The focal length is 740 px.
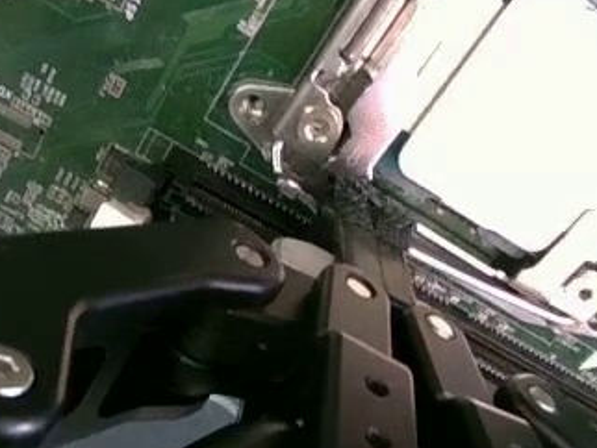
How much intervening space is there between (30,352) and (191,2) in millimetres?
86

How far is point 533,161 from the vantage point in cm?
14.4

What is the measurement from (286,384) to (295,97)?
0.06m

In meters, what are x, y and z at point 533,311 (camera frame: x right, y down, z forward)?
(0.053, 0.020, 0.166)

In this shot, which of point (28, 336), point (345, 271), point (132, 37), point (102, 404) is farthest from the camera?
point (132, 37)

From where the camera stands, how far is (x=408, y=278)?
137 millimetres

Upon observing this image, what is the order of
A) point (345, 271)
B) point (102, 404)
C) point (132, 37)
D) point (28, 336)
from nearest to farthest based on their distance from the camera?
point (28, 336) → point (102, 404) → point (345, 271) → point (132, 37)

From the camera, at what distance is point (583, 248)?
155mm

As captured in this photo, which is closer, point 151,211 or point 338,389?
point 338,389

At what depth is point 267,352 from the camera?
0.361 feet

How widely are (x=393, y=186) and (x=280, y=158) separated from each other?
0.02 metres

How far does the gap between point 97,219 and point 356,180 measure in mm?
52

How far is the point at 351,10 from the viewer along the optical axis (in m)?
0.14

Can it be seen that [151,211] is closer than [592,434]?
No

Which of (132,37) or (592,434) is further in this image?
(132,37)

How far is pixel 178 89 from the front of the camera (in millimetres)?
149

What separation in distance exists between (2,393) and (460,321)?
0.389 feet

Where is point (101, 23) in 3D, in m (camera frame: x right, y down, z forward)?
(-0.038, -0.038, 0.143)

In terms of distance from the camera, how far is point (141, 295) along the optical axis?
0.307 ft

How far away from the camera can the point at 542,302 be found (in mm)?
166

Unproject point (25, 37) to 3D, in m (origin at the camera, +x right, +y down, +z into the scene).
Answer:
(-0.053, -0.036, 0.145)

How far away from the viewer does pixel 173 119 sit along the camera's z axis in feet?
0.50

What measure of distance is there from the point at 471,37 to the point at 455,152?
22 millimetres
